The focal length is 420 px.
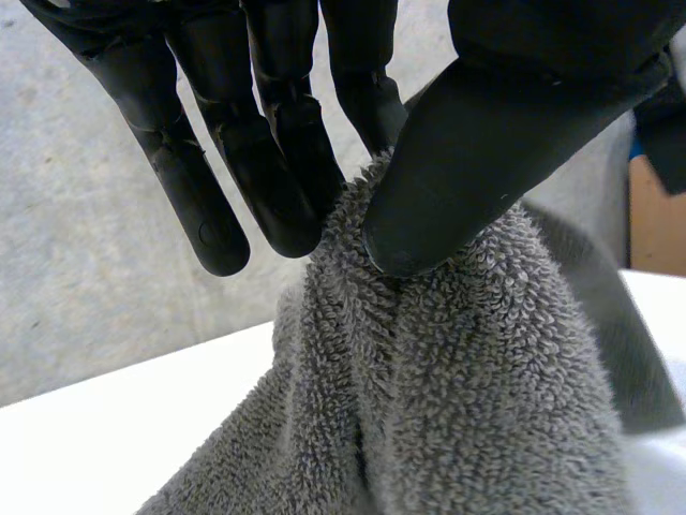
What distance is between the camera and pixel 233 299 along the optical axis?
2.330ft

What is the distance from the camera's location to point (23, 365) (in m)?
0.583

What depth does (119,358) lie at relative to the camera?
2.100ft

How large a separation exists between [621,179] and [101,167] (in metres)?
1.318

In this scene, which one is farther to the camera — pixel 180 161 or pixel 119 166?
pixel 119 166

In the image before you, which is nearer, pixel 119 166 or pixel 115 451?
pixel 115 451

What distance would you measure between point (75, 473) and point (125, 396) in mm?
143

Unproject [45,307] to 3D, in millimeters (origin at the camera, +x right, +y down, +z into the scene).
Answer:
(-420, 65, 587)

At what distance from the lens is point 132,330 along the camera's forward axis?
25.34 inches

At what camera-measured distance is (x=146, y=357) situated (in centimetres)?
65.8

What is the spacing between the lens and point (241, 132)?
0.402 ft

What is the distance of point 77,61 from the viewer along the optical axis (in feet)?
1.854

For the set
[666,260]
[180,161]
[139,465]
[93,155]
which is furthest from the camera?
[666,260]

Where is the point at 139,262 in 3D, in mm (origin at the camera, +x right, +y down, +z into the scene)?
(-310, 2, 636)

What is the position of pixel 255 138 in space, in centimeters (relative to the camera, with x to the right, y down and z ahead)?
(-2.6, -3.6, 12.3)

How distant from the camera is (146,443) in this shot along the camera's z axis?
0.445 meters

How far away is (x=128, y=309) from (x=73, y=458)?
0.801 ft

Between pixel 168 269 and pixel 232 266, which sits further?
pixel 168 269

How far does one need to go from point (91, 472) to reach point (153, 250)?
1.068 feet

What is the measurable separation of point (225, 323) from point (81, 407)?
0.235 m

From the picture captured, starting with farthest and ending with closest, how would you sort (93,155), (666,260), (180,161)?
(666,260)
(93,155)
(180,161)

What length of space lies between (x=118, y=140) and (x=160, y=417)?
1.282 ft

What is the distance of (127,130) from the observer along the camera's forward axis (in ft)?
1.985
